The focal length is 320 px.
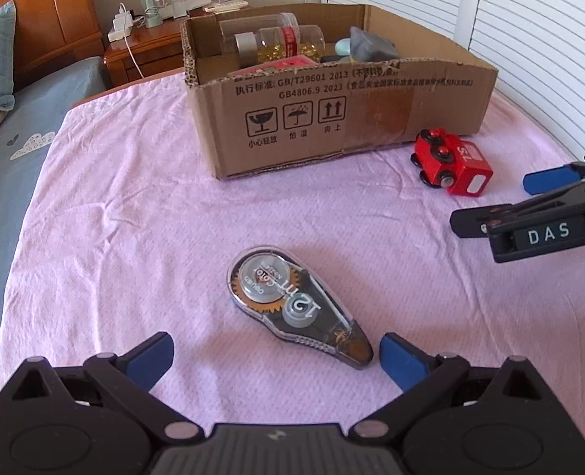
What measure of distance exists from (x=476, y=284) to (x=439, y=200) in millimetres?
70

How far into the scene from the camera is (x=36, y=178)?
1.276 feet

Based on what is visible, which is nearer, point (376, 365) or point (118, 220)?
point (376, 365)

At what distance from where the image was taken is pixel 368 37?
0.20 meters

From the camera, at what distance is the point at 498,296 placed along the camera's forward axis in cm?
16.7

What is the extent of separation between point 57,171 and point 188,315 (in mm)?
220

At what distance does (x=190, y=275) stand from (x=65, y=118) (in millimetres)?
327

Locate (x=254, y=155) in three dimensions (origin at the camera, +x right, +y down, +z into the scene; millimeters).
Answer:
(-25, -57, 215)

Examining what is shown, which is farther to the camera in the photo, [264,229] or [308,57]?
[308,57]

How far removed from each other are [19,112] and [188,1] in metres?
0.66

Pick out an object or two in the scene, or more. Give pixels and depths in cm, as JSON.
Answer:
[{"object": "correction tape dispenser", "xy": [298, 303], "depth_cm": 15.6}]

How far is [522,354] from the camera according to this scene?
142 mm

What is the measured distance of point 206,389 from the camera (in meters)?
0.14

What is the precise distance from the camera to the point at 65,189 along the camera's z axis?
0.23 metres

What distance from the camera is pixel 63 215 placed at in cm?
21.3

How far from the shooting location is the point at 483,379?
78mm

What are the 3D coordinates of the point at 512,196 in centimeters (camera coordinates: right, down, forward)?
(18.2, -3.7, 22.0)

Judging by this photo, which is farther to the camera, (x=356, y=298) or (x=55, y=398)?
(x=356, y=298)
